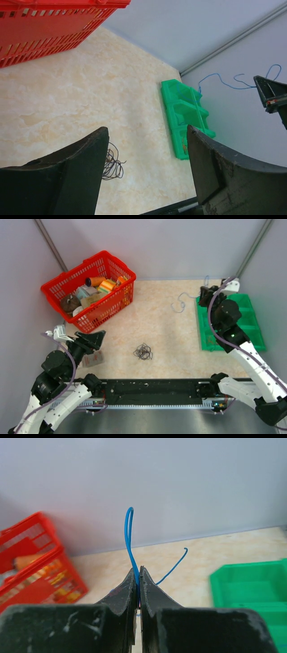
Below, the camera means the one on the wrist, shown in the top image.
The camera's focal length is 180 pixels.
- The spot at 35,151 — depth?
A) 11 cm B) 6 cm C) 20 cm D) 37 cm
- D
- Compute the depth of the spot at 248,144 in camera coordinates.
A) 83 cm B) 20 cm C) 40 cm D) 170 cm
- A
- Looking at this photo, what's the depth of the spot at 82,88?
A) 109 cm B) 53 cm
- B
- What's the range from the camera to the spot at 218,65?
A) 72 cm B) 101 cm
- B
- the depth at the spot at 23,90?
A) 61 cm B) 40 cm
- B
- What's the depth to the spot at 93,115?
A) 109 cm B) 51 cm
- B
